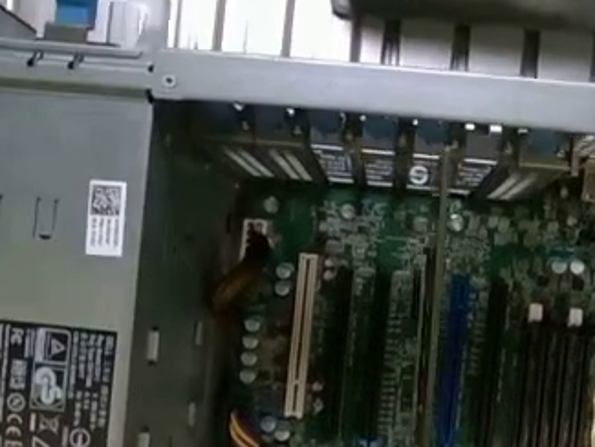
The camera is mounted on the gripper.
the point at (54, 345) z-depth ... 249 millimetres
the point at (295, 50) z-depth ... 420 millimetres
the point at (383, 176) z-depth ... 346 millimetres
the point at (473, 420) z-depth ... 371 millimetres
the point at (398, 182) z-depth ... 362 millimetres
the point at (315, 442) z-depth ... 380 millimetres
